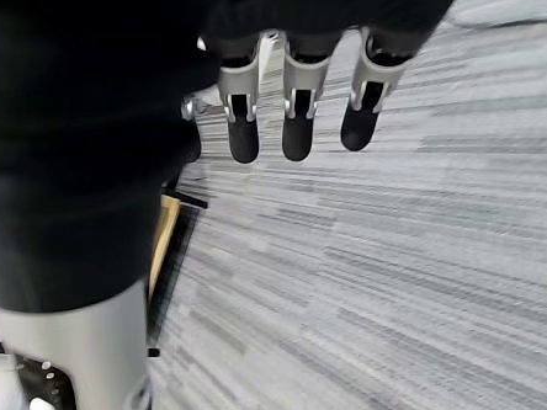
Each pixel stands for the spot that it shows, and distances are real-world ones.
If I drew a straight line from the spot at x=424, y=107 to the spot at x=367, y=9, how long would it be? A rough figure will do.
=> approx. 0.82 m
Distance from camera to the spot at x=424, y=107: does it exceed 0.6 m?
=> yes
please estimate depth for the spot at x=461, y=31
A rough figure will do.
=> approx. 0.82 m
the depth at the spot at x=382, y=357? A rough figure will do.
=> approx. 0.71 m
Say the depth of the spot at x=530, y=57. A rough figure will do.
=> approx. 0.72 m
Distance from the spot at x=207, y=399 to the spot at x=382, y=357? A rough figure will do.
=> approx. 0.52 m
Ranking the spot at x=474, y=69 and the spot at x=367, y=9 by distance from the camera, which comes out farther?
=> the spot at x=474, y=69
